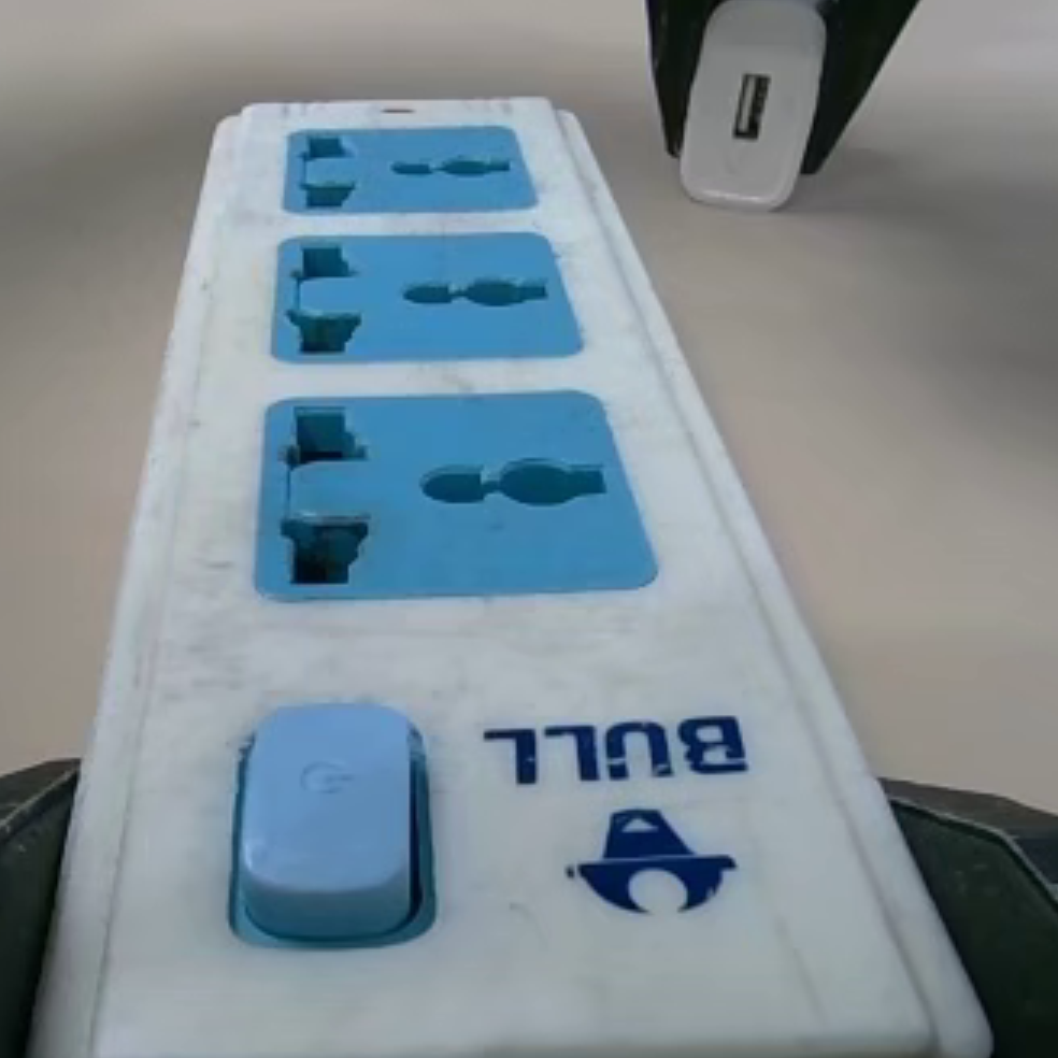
The camera is separated from the blue switch at [327, 811] by 7.5 cm.
The white charger at [762, 37] appears at a camera distance of 20.9 cm.
Width-wise, the blue switch at [327, 811] comes in at 1.0 cm.
The distance of the blue switch at [327, 811] from the white charger at [762, 37] is about 19.0 cm.
